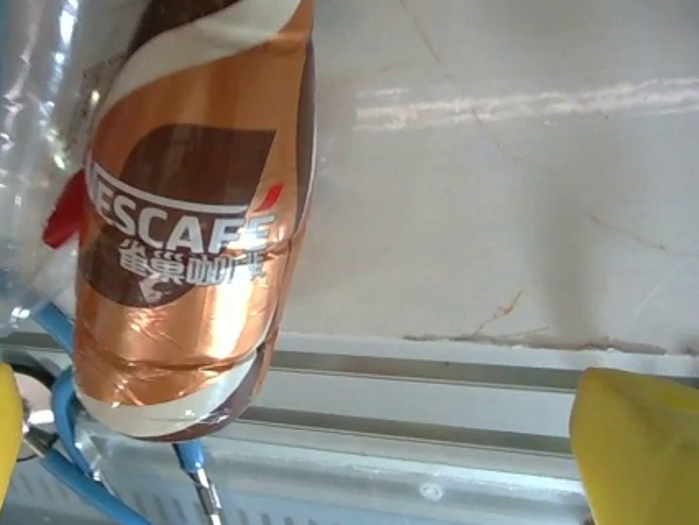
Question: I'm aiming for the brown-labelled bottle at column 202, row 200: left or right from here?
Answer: Left for the brown-labelled bottle at column 202, row 200.

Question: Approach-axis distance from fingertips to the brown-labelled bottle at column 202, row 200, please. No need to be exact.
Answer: Estimated 5 centimeters.

